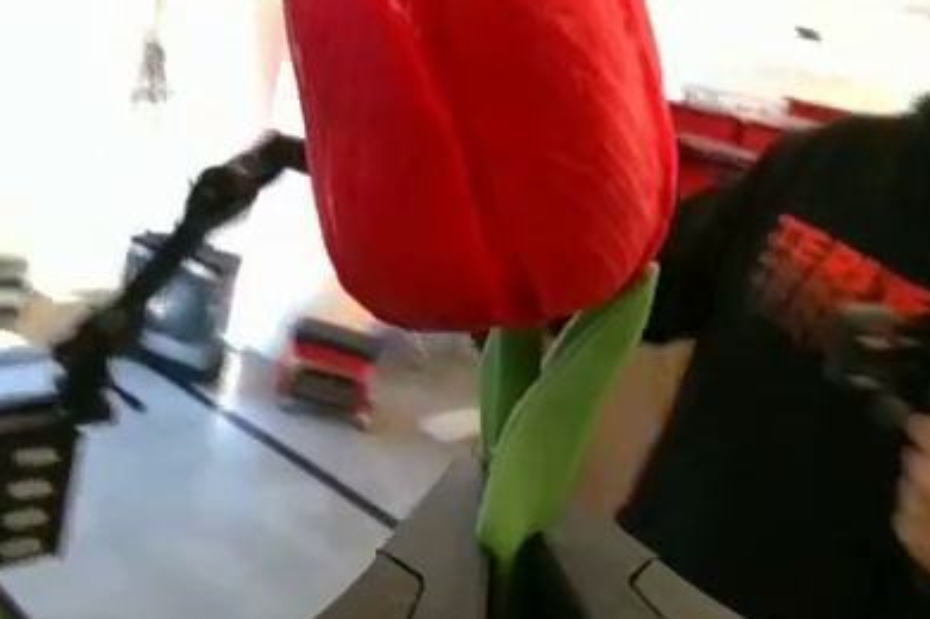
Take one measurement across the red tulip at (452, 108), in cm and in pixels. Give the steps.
True size ~ 3.5 cm
Endpoints: (307, 132), (659, 75)
Apparent size = sqrt((659 - 307)**2 + (132 - 75)**2) = 357 px
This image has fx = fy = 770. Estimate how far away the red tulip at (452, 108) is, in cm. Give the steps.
Depth = focal length * true size / apparent size = 770 * 3.5 / 357 = 7.5 cm
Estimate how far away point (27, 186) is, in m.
3.335
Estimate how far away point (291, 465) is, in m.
2.886
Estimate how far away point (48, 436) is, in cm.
95.7
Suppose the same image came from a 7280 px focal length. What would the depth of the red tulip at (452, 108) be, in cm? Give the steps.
Depth = focal length * true size / apparent size = 7280 * 3.5 / 357 = 71.4 cm
